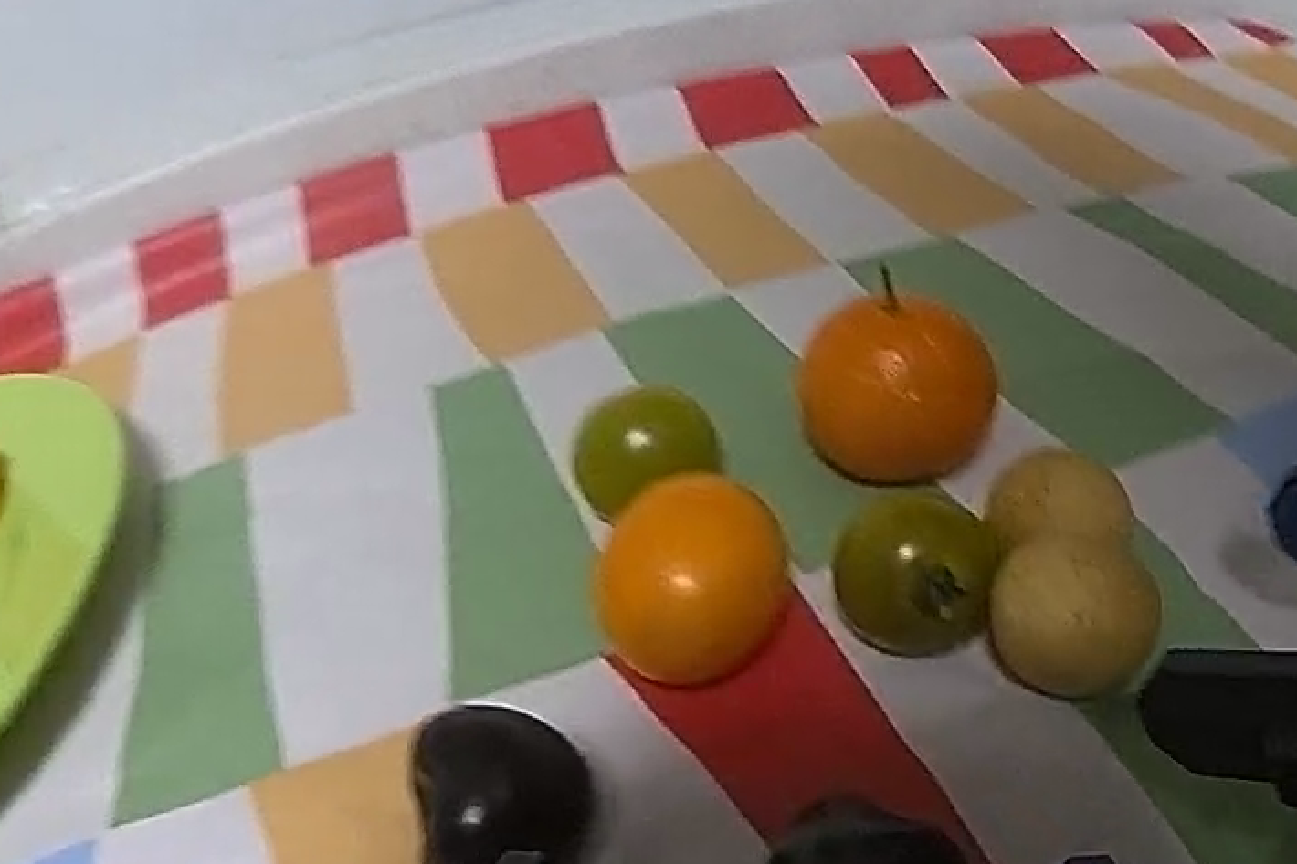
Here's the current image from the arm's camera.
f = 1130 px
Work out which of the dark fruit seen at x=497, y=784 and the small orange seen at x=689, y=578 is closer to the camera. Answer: The dark fruit.
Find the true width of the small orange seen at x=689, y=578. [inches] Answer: 1.2 in.
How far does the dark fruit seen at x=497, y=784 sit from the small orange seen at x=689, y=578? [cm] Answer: 4.7 cm.
